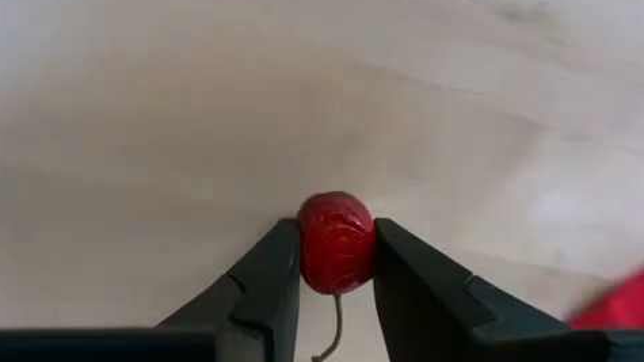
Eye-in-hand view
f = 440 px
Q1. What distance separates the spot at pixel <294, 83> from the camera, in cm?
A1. about 10.8 cm

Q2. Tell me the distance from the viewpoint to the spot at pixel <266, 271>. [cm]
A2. about 7.6 cm

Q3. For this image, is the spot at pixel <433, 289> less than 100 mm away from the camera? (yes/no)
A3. yes

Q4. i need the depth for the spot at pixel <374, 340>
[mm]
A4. about 144 mm

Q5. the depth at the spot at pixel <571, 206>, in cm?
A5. about 14.7 cm

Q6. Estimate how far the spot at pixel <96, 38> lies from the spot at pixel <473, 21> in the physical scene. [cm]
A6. about 9.3 cm

